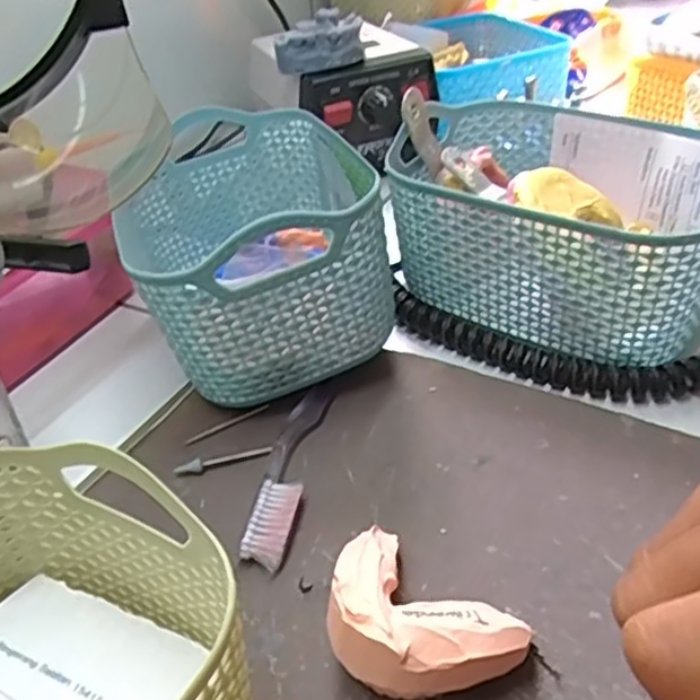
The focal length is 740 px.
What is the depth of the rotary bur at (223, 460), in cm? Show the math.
Endpoints: (173, 472), (272, 448)
Physical size ≈ 4.5 cm
Apparent size = √((272 − 173)² + (472 − 448)²) = 102 px
Depth = focal length × physical size / apparent size = 740 × 4.5 / 102 = 32.6 cm
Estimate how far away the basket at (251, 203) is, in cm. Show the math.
Endpoints: (251, 111), (251, 406)
Physical size ≈ 15.3 cm
Apparent size = 406 − 111 = 295 px
Depth = focal length × physical size / apparent size = 740 × 15.3 / 295 = 38.4 cm
